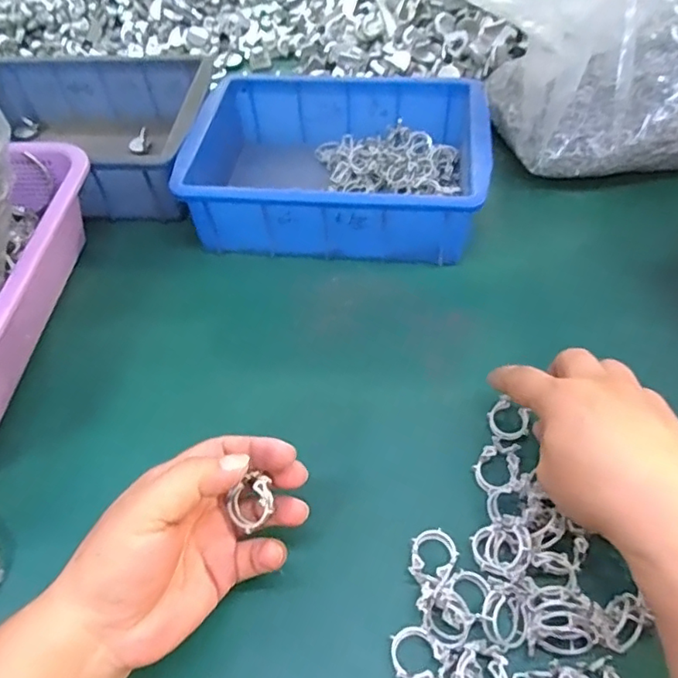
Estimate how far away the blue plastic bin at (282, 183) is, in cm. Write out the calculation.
Endpoints: (175, 159), (491, 179)
Physical size ≈ 28.1 cm
Size in pixels = √((491 - 175)² + (179 - 159)²) = 317 px
Focal length ≈ 550 px
Depth = focal length × physical size / size in pixels = 550 × 28.1 / 317 = 48.8 cm
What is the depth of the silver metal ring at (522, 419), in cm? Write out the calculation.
Endpoints: (504, 395), (504, 440)
Physical size ≈ 2.9 cm
Size in pixels = 440 - 395 = 45 px
Depth = focal length × physical size / size in pixels = 550 × 2.9 / 45 = 35.4 cm
